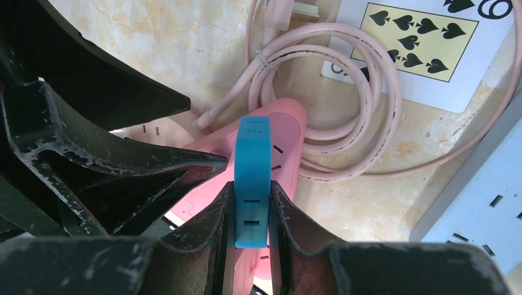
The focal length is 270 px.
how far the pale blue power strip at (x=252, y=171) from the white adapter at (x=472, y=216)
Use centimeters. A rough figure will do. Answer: ~13 centimeters
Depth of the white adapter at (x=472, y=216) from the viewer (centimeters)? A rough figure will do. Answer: ~15 centimeters
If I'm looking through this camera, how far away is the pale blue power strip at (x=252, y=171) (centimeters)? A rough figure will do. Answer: ~12 centimeters
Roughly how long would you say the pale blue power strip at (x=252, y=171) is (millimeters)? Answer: ~68 millimeters
